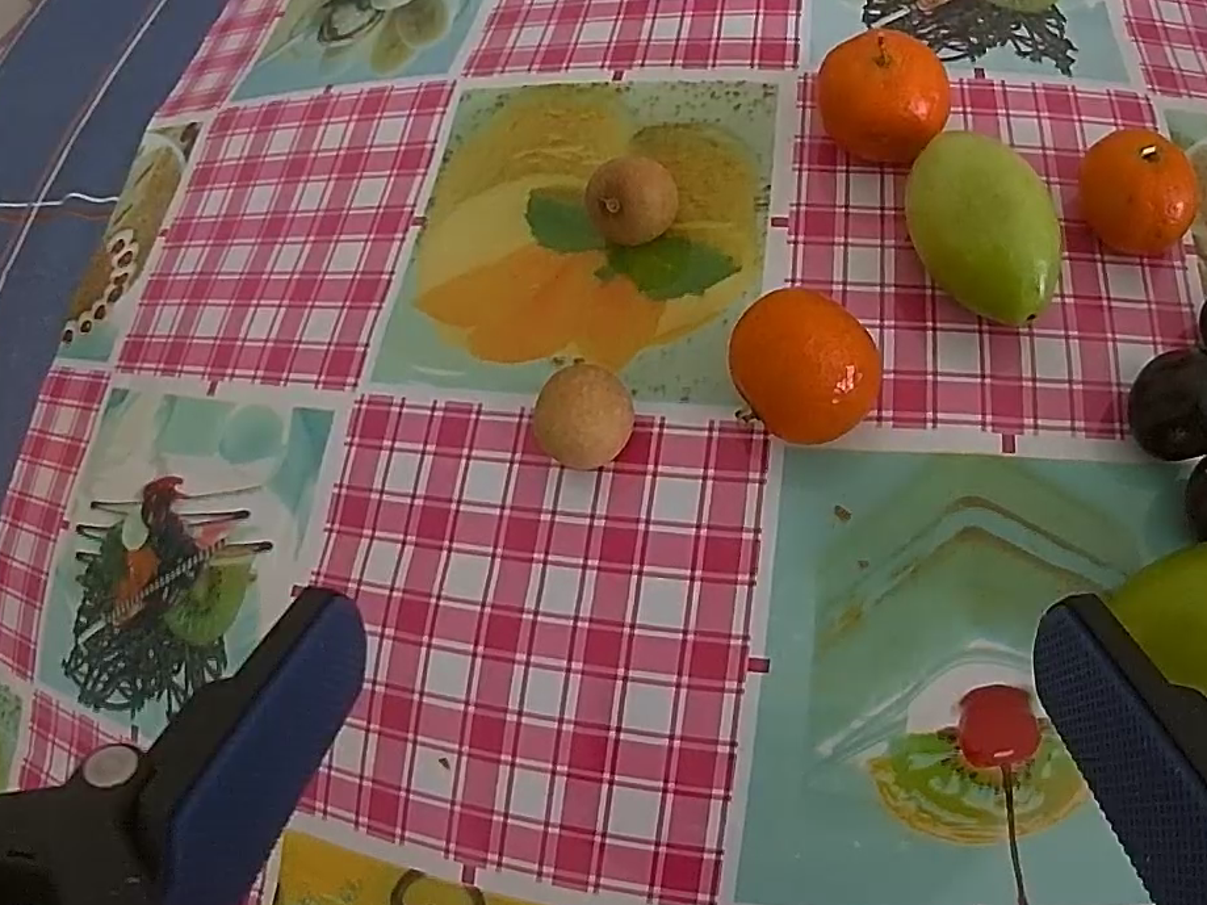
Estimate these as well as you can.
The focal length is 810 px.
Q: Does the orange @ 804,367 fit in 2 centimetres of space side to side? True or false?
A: false
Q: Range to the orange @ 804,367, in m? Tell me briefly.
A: The depth of the orange @ 804,367 is 0.18 metres.
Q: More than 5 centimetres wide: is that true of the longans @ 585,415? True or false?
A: false
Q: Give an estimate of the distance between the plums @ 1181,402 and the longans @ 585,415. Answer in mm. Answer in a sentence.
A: The plums @ 1181,402 and the longans @ 585,415 sit about 144 millimetres from each other.
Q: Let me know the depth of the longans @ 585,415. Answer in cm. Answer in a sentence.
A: The camera sees the longans @ 585,415 at a depth of 19 centimetres.
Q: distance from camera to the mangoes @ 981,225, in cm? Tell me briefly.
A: The mangoes @ 981,225 appears at a camera distance of 18 centimetres.
